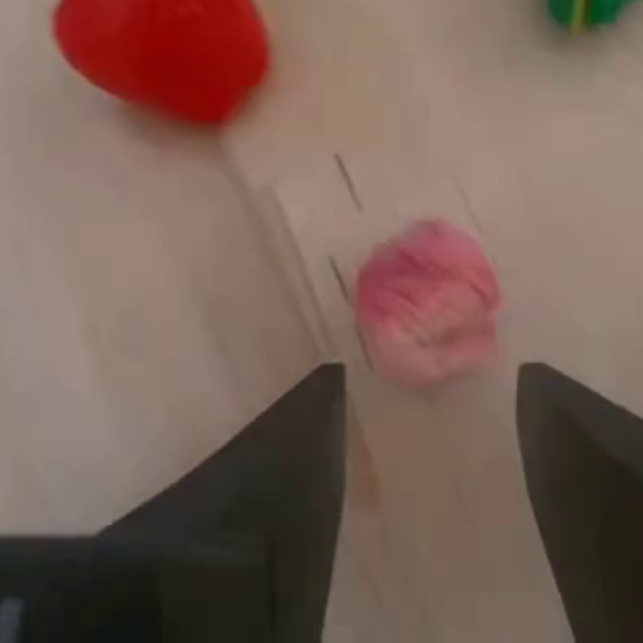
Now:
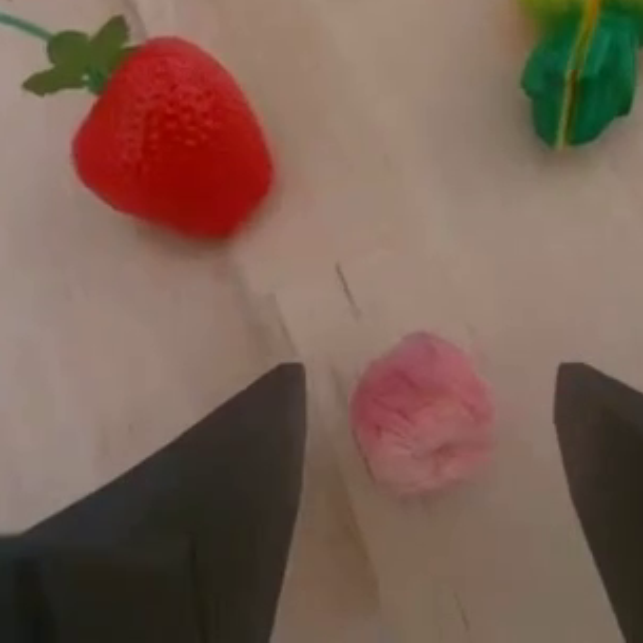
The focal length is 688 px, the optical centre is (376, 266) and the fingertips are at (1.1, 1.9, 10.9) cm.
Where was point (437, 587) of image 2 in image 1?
[440, 478]
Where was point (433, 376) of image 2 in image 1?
[440, 260]
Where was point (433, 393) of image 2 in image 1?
[440, 276]
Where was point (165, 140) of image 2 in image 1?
[153, 10]
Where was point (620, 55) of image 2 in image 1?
out of view
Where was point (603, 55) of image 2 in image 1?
out of view
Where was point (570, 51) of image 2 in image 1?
out of view
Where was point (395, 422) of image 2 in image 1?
[399, 306]
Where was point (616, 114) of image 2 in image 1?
out of view
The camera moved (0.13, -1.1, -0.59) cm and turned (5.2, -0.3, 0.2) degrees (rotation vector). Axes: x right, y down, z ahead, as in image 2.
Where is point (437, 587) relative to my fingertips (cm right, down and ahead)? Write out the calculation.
In image 1: (440, 478)
Lens distortion: small
With the camera's turn undone = (440, 478) rotated by (-5.2, 0.3, -0.2) degrees = (447, 548)
Parallax in y = 548 - 587 = -39 px
Pixels from centre = 548 - 266 = 282 px
Depth = (focal length × move down - pixels from centre × move ahead) / parallax = (688 × (-1.1) - 282 × (-0.59)) / (-39) = (-756.8 - (-166.38)) / (-39) = -590.42 / (-39) = 15.1 cm
Right of the camera = (x - centre x) × depth / focal length = (437 - 376) × 15.1 / 688 = 1.3 cm
Down from the camera = (y - centre y) × depth / focal length = (587 - 266) × 15.1 / 688 = 7.0 cm
Offset = (right, down, depth) - fingertips = (1.3, 7.0, 15.1) - (1.1, 1.9, 10.9) = (0.2, 5.1, 4.2) cm
If I closed now, would that point be between the fingertips? no
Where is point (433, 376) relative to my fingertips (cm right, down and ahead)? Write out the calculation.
In image 1: (440, 260)
Lens distortion: small
With the camera's turn undone = (440, 260) rotated by (-5.2, 0.3, -0.2) degrees = (444, 322)
Parallax in y = 322 - 376 = -54 px
Pixels from centre = 322 - 266 = 56 px
Depth = (focal length × move down - pixels from centre × move ahead) / parallax = (688 × (-1.1) - 56 × (-0.59)) / (-54) = (-756.8 - (-33.04)) / (-54) = -723.76 / (-54) = 13.4 cm
Right of the camera = (x - centre x) × depth / focal length = (433 - 376) × 13.4 / 688 = 1.1 cm
Down from the camera = (y - centre y) × depth / focal length = (376 - 266) × 13.4 / 688 = 2.1 cm
Offset = (right, down, depth) - fingertips = (1.1, 2.1, 13.4) - (1.1, 1.9, 10.9) = (0.0, 0.2, 2.5) cm
If I closed now, would that point be between the fingertips? no
